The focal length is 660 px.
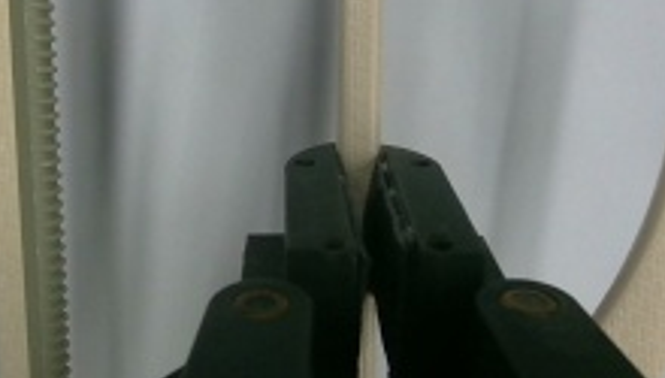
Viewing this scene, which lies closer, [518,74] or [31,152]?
[31,152]

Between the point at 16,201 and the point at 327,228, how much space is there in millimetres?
45

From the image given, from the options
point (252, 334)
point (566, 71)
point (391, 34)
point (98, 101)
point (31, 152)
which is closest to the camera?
point (252, 334)

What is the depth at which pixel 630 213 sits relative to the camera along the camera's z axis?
20.1cm

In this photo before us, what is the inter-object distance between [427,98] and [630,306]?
0.295 ft

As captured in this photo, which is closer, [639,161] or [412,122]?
[412,122]

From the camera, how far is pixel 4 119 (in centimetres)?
8.7

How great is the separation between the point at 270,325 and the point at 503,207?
0.431 feet

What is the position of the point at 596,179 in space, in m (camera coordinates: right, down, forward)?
(0.077, -0.003, 0.195)

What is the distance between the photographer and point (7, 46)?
8.5 centimetres

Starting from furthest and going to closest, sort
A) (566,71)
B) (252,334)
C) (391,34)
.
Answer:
(566,71)
(391,34)
(252,334)

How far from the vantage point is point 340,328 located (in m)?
0.074

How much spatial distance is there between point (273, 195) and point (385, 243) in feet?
0.266

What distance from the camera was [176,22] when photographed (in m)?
0.146

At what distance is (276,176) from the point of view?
16.0 cm

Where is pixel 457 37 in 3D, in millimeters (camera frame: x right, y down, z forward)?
(33, -40, 172)

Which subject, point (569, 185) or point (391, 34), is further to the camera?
point (569, 185)

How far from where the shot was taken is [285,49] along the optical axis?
15.6cm

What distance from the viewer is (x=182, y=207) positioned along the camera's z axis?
0.152m

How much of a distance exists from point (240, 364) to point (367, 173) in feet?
0.125

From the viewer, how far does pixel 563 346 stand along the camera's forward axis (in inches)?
2.47

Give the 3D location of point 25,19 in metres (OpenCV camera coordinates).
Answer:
(-0.042, -0.023, 0.086)
